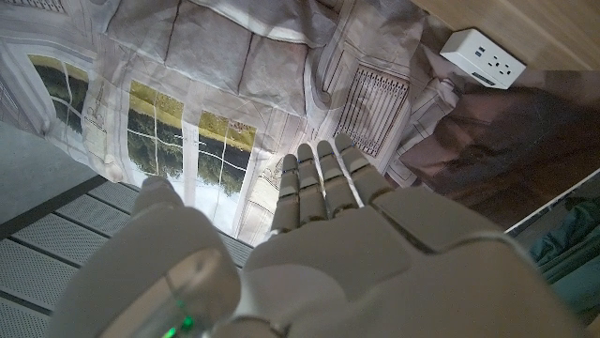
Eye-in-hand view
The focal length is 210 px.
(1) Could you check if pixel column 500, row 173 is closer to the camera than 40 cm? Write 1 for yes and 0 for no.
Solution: 0
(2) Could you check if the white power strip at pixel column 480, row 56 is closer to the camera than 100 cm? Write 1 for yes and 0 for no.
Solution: 1
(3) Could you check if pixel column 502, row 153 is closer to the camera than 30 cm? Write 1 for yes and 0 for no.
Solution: 0
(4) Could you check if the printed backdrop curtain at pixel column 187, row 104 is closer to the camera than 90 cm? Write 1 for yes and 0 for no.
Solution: 1
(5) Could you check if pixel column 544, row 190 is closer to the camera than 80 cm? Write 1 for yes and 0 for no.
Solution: 1
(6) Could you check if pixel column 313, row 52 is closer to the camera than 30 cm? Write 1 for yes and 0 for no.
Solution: 0
